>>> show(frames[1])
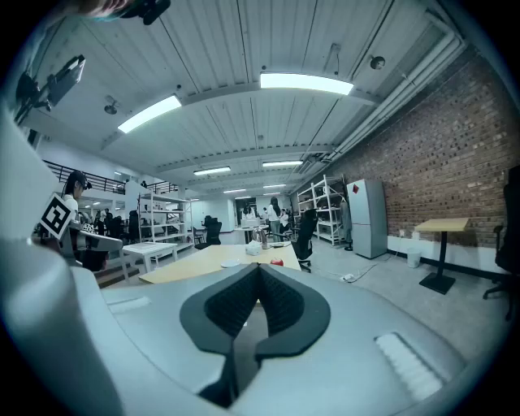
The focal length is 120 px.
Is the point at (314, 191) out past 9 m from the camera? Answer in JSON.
{"answer": false}
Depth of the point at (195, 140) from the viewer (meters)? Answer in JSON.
{"answer_m": 2.45}
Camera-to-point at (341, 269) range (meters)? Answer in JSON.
{"answer_m": 1.71}
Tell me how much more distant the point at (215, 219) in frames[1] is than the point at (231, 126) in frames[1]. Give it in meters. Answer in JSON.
{"answer_m": 0.99}
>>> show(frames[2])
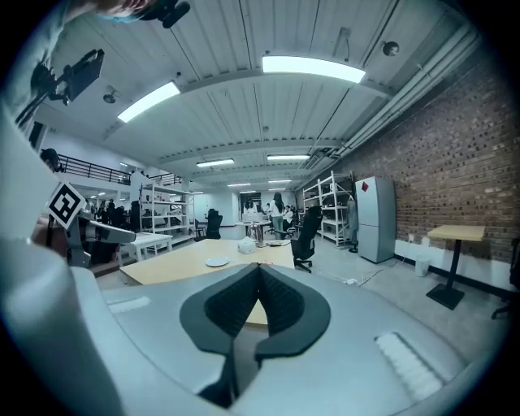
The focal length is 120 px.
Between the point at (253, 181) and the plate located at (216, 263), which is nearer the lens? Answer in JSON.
{"answer": "plate located at (216, 263)"}
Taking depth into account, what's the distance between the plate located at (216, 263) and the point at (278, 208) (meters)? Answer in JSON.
{"answer_m": 2.76}
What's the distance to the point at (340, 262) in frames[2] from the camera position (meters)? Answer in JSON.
{"answer_m": 1.93}
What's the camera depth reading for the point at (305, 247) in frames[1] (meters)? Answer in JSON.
{"answer_m": 1.81}
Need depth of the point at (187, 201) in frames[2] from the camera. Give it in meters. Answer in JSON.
{"answer_m": 4.46}
